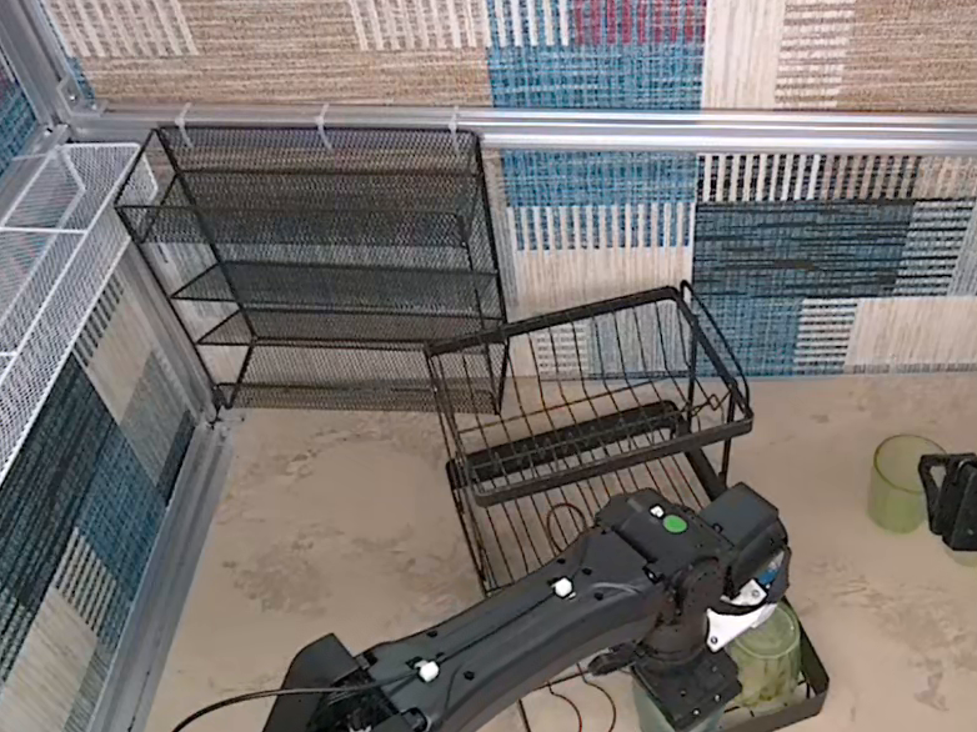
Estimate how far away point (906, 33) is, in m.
0.923
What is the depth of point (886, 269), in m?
1.160
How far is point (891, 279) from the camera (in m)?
1.169
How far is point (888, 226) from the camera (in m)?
1.110
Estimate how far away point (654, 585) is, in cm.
57.4
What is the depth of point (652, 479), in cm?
110.9
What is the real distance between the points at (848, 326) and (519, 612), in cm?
81.5
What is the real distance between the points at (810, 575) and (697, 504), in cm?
14.9
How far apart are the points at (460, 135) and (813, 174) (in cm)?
39.1
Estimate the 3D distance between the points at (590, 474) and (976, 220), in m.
0.594
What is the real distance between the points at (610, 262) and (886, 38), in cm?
38.8
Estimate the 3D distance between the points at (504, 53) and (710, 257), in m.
0.338
